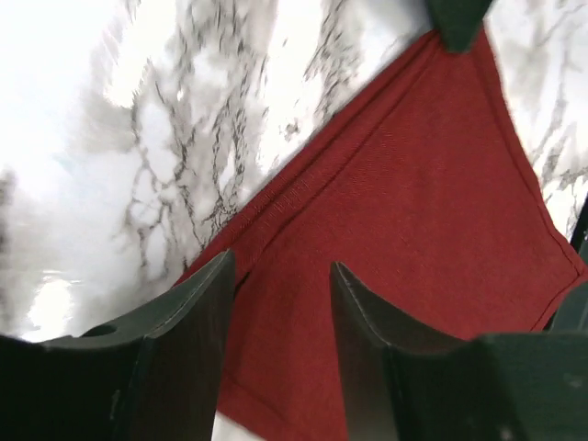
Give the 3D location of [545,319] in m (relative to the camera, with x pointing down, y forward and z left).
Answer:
(0.078, 0.295, -0.206)

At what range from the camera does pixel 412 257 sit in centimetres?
22.5

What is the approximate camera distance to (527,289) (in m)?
0.28

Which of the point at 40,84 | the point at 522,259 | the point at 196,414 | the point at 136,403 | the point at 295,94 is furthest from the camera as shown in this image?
the point at 522,259

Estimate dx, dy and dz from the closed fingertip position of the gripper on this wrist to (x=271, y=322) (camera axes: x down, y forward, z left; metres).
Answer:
(0.032, 0.040, 0.007)

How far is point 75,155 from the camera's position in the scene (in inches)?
5.54

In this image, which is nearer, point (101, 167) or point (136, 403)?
point (136, 403)

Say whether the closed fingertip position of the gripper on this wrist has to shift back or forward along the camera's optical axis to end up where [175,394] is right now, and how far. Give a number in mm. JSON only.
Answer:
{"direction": "back", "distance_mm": 69}

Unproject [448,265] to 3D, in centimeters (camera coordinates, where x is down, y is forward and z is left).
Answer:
(2.7, 24.0, -10.2)

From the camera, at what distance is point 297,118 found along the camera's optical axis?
0.585ft

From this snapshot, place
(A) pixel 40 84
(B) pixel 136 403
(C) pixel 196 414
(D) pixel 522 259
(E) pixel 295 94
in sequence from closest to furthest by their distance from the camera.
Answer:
(B) pixel 136 403 < (C) pixel 196 414 < (A) pixel 40 84 < (E) pixel 295 94 < (D) pixel 522 259

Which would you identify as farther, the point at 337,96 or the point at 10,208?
the point at 337,96

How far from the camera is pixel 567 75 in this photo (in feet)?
0.87

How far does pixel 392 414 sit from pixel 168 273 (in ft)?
0.42

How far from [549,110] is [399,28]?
15.0 cm

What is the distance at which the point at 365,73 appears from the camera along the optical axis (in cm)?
19.1

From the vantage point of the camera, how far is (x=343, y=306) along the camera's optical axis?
0.11 metres

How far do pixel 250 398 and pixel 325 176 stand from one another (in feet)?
0.41

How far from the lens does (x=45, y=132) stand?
0.14 m

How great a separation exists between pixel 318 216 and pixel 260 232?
3.3 centimetres

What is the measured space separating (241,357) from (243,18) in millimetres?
163

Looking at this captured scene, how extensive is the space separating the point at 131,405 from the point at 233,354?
0.417 feet

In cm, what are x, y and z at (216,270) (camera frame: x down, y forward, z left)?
(1.6, 12.9, 2.9)

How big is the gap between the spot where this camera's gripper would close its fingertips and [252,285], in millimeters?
37

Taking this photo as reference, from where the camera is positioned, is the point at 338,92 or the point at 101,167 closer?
the point at 101,167

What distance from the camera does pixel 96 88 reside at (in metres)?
0.14

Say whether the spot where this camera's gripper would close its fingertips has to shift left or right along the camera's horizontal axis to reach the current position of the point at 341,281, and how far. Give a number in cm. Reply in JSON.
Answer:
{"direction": "right", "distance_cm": 2.1}
